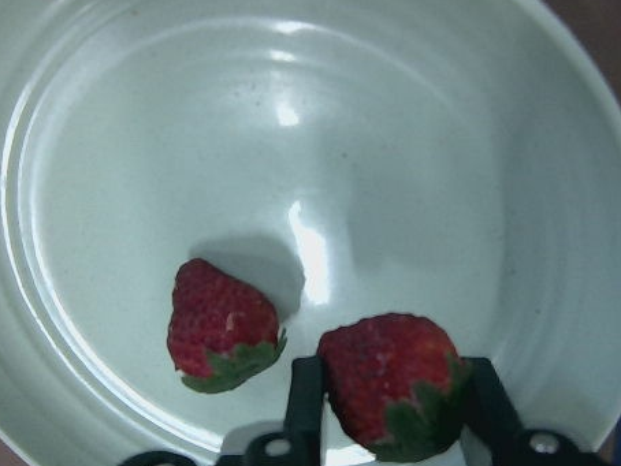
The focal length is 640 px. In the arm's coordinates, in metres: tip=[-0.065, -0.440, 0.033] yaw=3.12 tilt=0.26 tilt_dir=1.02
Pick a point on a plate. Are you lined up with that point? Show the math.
Plate: pixel (333, 108)
Going straight down, the gripper lands at: (395, 398)
Error right in the image ≈ -0.019 m
Error up in the image ≈ 0.066 m
Image right, in the arm's axes = (cos(yaw), sin(yaw)) = (cos(3.12), sin(3.12)) = (-1.000, 0.022)
Image up, in the arm's axes = (-sin(yaw), cos(yaw)) = (-0.022, -1.000)
Move = error right × image right + error up × image up = -0.019 × (-1.000, 0.022) + 0.066 × (-0.022, -1.000) = (0.018, -0.066) m
Target = tip + move = (-0.065, -0.440) + (0.018, -0.066) = (-0.047, -0.506) m
Length of the move = √(0.018² + (-0.066)²) = 0.068 m
Lined up (within 0.02 m)? 0.068 ≥ 0.02, so no
